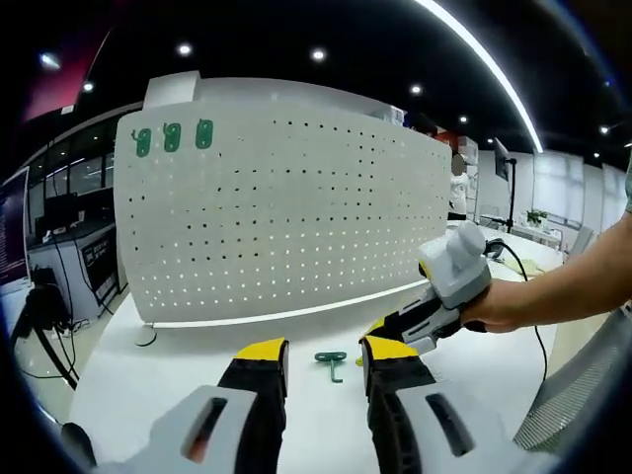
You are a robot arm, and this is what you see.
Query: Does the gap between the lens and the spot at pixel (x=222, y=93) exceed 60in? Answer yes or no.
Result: yes
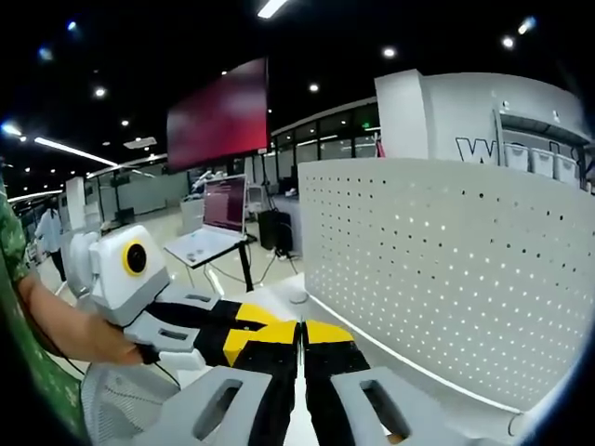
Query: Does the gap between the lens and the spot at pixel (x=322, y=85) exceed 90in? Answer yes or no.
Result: yes
